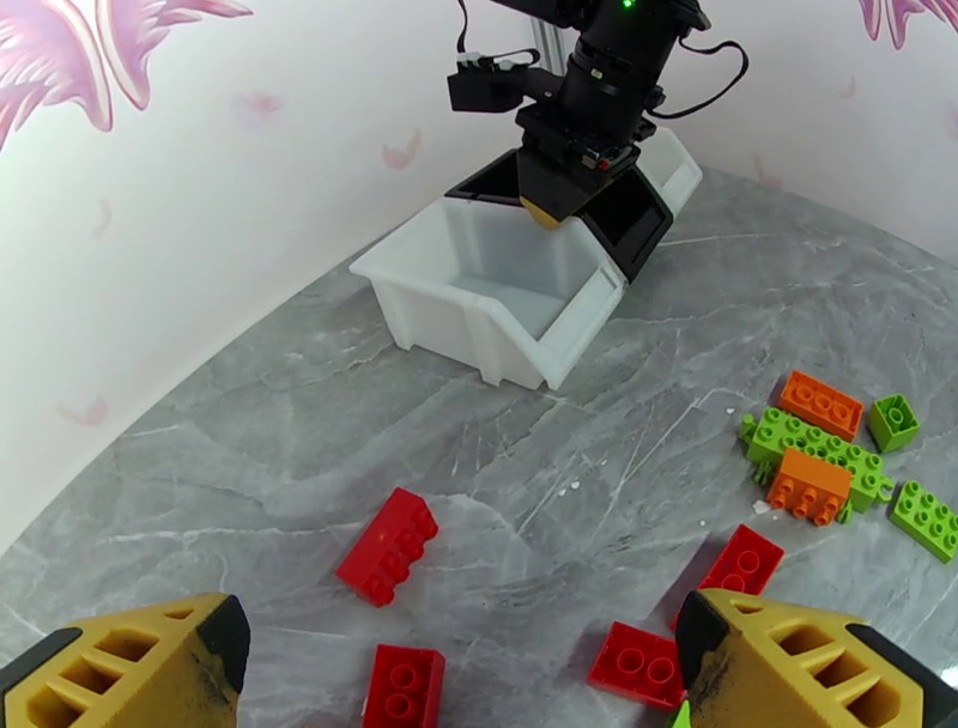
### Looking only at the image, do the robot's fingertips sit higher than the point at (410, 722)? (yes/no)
Yes.

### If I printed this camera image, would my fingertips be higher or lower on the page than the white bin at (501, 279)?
Lower.

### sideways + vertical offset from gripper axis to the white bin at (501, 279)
33 millimeters to the right / 39 millimeters down.

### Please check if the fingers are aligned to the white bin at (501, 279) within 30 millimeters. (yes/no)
No.

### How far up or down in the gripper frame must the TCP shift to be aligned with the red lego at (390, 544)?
115 millimeters down.

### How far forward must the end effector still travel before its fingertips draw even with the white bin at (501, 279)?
Approx. 376 millimeters.

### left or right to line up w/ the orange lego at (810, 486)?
Right.

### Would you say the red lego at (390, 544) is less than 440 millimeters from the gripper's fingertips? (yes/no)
Yes.

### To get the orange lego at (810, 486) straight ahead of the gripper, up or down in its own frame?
Down.

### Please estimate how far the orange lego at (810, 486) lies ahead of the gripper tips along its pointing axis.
Approx. 111 millimeters.

